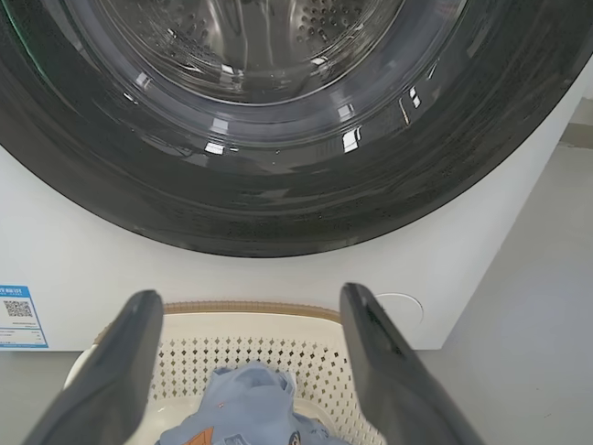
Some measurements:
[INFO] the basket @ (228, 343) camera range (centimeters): 49.4
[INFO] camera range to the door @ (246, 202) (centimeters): 38.0
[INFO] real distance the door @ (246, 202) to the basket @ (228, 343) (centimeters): 19.1
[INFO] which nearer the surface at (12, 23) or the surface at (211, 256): surface at (12, 23)
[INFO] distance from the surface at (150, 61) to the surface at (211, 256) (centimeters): 19.7
